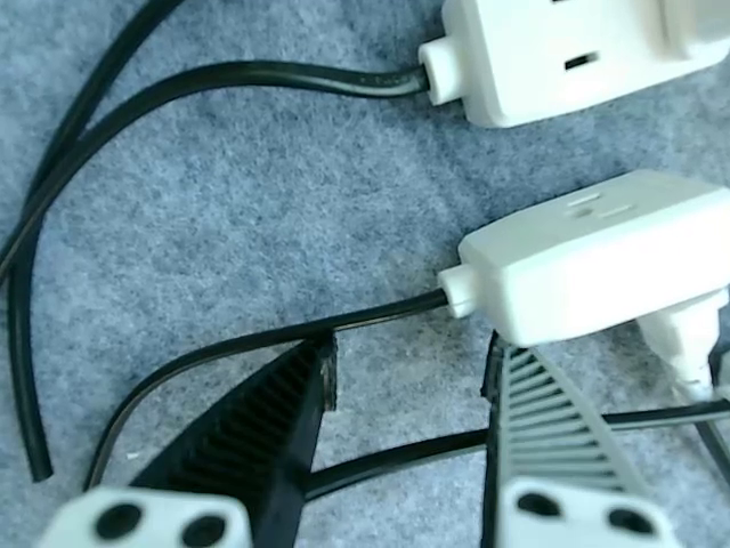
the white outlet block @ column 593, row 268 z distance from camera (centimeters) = 9.7
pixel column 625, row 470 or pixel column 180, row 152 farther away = pixel column 180, row 152
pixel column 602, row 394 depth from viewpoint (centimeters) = 13.8
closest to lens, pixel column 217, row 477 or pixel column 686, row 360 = pixel column 217, row 477
